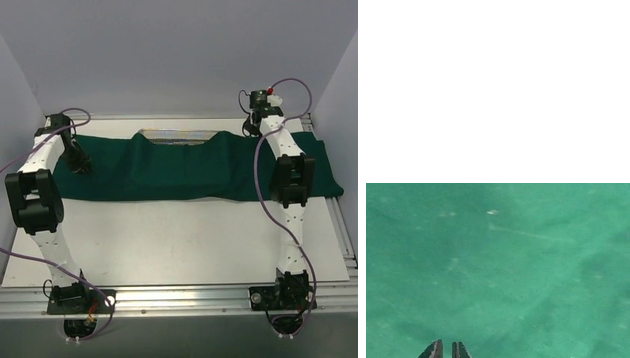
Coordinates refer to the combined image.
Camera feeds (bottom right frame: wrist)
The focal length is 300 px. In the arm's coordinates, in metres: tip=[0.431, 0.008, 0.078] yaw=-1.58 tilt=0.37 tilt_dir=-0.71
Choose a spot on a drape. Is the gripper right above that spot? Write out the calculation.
Drape: at (482, 242)
Spot straight below the gripper: (431, 290)
Offset right in the picture ≈ 0.033 m
Offset up in the picture ≈ 0.031 m
Picture right, in the arm's axes = (cos(yaw), sin(yaw)) = (cos(-1.58), sin(-1.58)) = (-0.009, -1.000)
Picture up, in the arm's axes = (-sin(yaw), cos(yaw)) = (1.000, -0.009)
Move = offset right × picture right + offset up × picture up = 0.033 × (-0.009, -1.000) + 0.031 × (1.000, -0.009) = (0.031, -0.033) m
New position = tip + move = (0.431, 0.008) + (0.031, -0.033) = (0.462, -0.025) m
Length of the move = √(0.031² + (-0.033)²) = 0.045 m
Lined up (within 0.02 m)? 0.045 ≥ 0.02, so no
